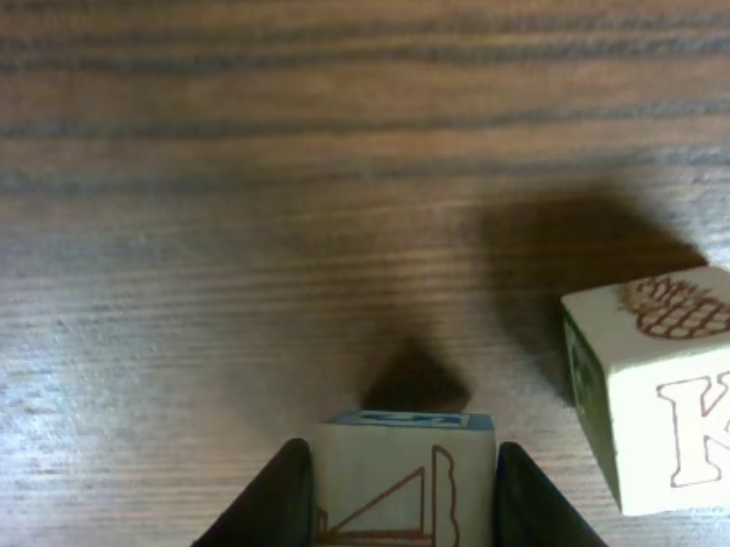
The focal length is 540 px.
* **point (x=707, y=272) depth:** 9.3 cm.
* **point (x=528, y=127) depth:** 9.3 cm.
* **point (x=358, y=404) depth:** 11.5 cm.
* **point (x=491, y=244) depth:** 10.1 cm.
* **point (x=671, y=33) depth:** 8.5 cm.
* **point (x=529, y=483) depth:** 7.4 cm.
